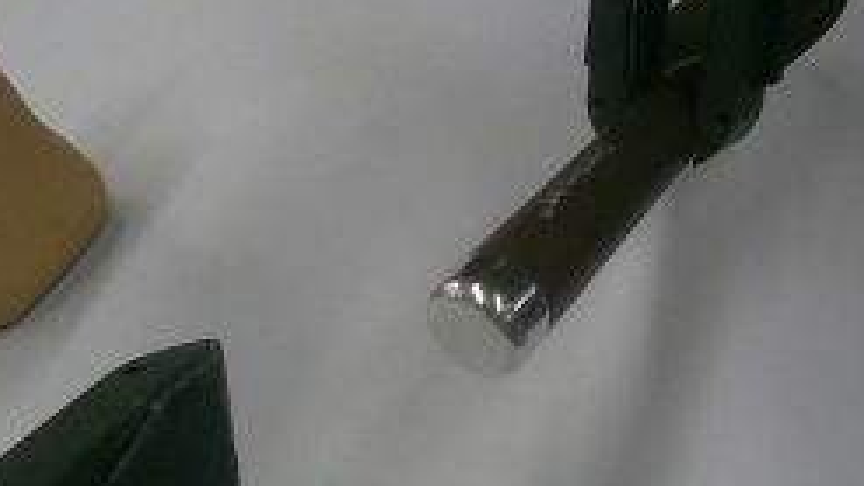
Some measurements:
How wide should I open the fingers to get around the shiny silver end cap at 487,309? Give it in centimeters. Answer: 1.8 cm
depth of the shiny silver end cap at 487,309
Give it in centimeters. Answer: 12.0 cm
